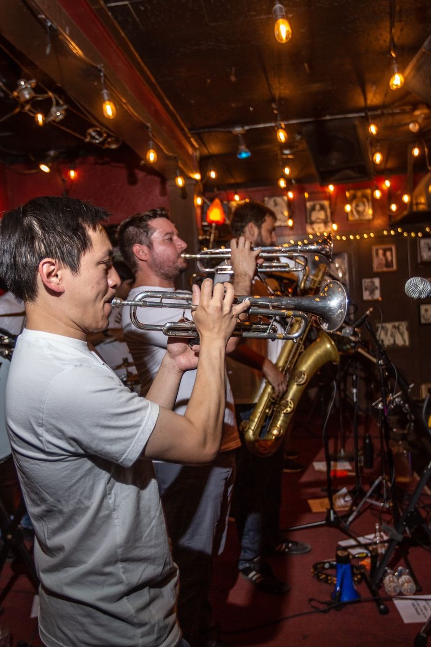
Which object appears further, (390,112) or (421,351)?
(421,351)

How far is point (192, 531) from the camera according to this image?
2283 mm

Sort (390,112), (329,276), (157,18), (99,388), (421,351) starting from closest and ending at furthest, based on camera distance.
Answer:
(99,388) → (329,276) → (157,18) → (390,112) → (421,351)

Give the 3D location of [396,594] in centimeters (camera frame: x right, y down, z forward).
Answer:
(119, 180, 327)

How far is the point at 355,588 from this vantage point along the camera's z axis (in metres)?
3.33

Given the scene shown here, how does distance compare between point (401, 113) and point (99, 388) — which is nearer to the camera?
point (99, 388)

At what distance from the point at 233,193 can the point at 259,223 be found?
6.53 meters

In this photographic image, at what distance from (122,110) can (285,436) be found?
11.5 feet

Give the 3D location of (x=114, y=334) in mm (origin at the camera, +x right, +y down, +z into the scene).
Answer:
(-1027, 115, 4835)

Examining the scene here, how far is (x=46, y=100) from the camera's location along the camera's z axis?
5180 mm

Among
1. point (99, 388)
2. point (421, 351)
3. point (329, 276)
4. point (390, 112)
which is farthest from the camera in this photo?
point (421, 351)

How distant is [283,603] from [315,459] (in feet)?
10.6

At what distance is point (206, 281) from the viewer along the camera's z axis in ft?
5.00

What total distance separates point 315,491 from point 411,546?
1392mm

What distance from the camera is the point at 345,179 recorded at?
7.11 m

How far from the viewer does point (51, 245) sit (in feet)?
4.29

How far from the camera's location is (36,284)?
4.33 ft

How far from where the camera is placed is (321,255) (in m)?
2.91

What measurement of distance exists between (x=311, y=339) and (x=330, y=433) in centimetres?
386

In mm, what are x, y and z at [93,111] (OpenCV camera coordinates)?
(-1241, -2153, 4867)

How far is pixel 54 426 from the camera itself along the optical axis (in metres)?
1.19

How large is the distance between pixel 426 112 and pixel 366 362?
3.64 meters

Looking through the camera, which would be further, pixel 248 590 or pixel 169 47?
pixel 169 47
